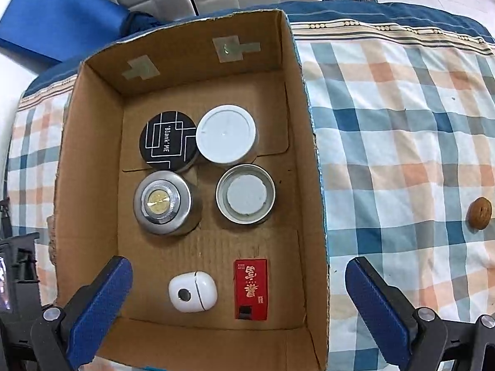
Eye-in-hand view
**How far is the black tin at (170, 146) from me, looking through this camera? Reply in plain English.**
In camera coordinates, the black tin at (170, 146) has a depth of 300 millimetres.

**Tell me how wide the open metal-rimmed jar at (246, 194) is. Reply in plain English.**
From the image, the width of the open metal-rimmed jar at (246, 194) is estimated at 66 millimetres.

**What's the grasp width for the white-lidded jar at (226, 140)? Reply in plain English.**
A gripper closing on the white-lidded jar at (226, 140) needs an opening of about 68 millimetres.

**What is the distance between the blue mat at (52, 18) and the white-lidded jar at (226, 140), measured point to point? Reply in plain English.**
distance from the blue mat to the white-lidded jar at (226, 140) is roughly 747 millimetres

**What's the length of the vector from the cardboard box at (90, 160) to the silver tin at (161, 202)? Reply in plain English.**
The silver tin at (161, 202) lies at a distance from the cardboard box at (90, 160) of about 118 millimetres.

